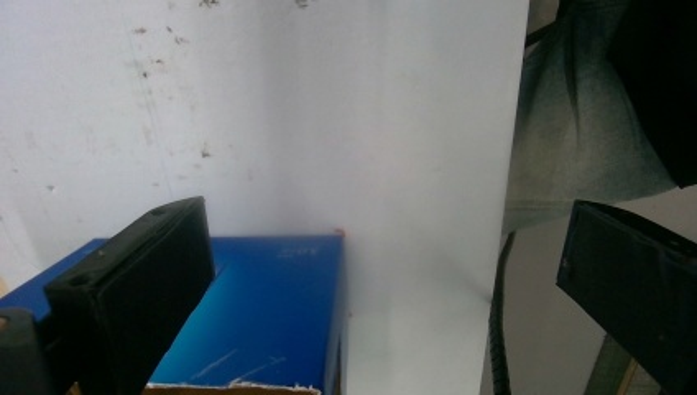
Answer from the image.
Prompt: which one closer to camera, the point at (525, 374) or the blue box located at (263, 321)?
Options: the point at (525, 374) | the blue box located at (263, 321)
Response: the blue box located at (263, 321)

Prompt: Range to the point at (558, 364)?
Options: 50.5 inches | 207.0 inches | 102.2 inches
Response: 50.5 inches

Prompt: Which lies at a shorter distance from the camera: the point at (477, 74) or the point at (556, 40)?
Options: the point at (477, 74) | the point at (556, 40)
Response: the point at (477, 74)

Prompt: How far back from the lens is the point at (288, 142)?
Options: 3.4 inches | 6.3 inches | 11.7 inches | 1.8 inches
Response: 11.7 inches

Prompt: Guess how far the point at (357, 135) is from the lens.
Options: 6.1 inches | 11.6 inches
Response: 11.6 inches

